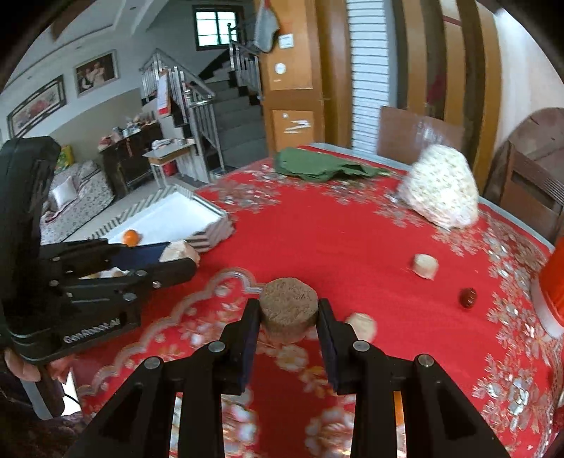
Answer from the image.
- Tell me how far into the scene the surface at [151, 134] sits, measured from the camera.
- Roughly 2.458 m.
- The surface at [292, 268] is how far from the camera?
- Maybe 0.262 m.
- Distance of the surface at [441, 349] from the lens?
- It's about 0.161 m away.
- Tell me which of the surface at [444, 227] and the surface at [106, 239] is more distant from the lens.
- The surface at [444, 227] is more distant.
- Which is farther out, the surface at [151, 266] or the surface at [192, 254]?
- It's the surface at [192, 254].
